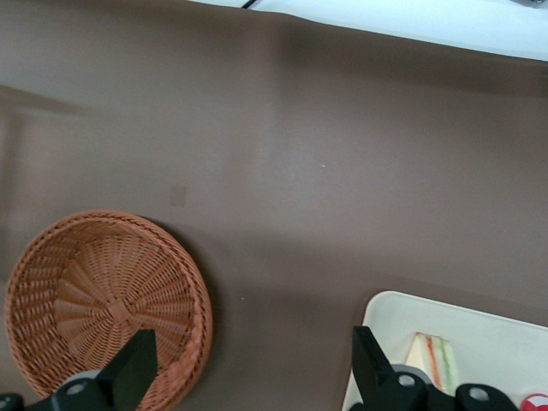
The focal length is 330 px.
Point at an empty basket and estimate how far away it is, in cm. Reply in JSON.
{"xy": [103, 304], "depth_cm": 49.4}
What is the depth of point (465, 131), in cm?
45.3
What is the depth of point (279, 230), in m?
0.480
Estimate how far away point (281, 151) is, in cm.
47.7
